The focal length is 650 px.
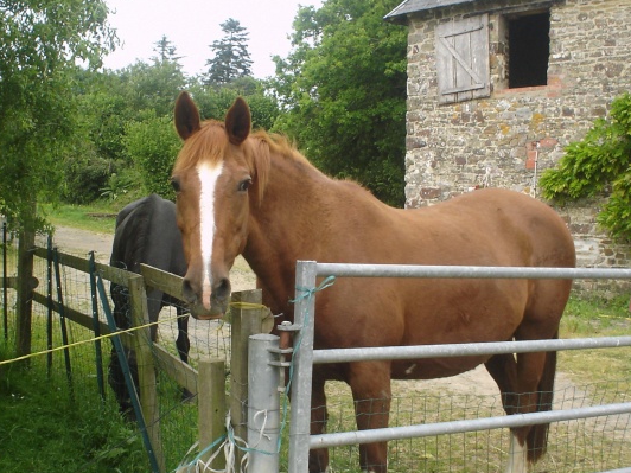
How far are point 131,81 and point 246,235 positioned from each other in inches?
1706

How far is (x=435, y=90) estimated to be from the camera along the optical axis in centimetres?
1390

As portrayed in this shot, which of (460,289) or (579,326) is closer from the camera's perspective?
(460,289)

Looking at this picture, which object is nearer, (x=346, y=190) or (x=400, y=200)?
(x=346, y=190)

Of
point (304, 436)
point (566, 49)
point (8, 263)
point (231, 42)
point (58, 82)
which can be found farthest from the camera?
point (231, 42)

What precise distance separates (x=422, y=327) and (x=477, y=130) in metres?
10.6

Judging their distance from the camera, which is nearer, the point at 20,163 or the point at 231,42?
the point at 20,163

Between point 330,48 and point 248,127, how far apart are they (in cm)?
1992

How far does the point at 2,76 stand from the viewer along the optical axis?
5401 mm

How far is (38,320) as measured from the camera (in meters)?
7.87

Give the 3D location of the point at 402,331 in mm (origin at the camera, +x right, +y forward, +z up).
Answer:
(437, 3286, -479)

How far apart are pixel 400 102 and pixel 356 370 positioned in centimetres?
1887

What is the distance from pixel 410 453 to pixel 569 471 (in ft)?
3.53

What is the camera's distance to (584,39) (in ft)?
39.8

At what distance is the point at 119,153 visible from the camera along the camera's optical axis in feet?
93.9

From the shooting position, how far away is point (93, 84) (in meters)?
6.52

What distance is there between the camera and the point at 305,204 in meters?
3.18

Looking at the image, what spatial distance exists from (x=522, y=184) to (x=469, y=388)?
6.99 metres

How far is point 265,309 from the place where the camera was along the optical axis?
2.36m

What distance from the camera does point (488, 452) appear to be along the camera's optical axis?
473cm

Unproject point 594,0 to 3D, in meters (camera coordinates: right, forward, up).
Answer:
(4.99, 11.99, 4.22)

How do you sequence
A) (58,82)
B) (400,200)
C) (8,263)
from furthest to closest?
1. (400,200)
2. (8,263)
3. (58,82)

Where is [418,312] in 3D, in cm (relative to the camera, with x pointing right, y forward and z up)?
(53, 341, -40)
